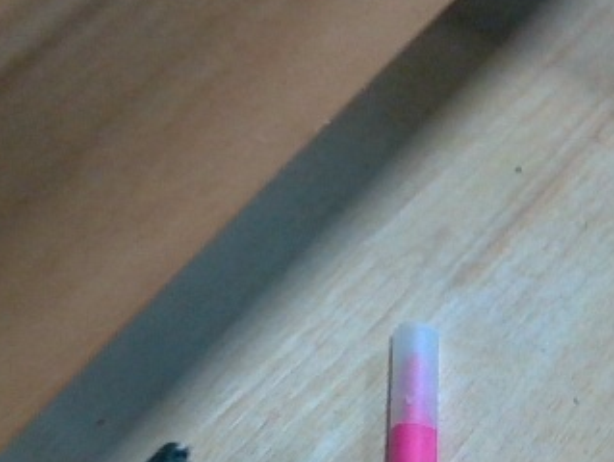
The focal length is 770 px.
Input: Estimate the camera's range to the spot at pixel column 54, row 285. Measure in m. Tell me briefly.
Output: Looks like 0.129 m.
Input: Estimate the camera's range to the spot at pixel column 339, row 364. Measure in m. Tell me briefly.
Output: Looks like 0.269 m.
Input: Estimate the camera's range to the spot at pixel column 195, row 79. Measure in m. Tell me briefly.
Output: Looks like 0.123 m.
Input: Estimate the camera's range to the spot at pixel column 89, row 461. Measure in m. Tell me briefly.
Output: Looks like 0.259 m.
